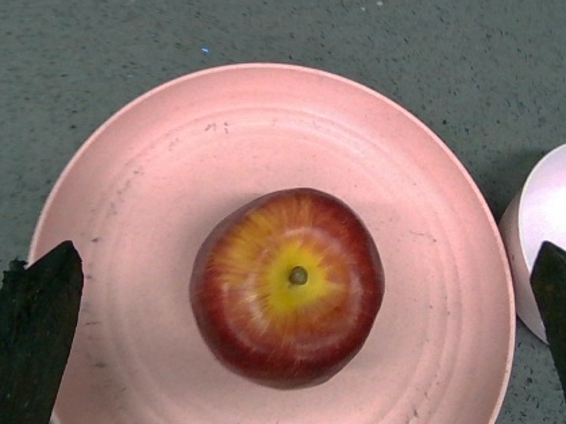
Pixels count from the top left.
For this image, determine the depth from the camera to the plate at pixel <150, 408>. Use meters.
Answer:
about 0.239 meters
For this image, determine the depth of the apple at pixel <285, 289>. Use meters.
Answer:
about 0.198 meters
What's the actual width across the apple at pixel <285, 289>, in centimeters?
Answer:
about 7.3 centimeters
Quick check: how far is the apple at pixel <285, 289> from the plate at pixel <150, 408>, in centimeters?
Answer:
about 9.4 centimeters
